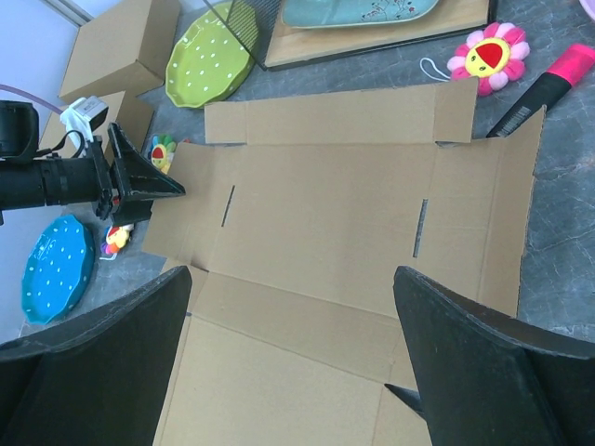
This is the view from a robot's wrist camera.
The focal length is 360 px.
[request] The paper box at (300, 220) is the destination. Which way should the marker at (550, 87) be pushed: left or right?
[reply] left
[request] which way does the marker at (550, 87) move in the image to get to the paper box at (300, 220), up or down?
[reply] down
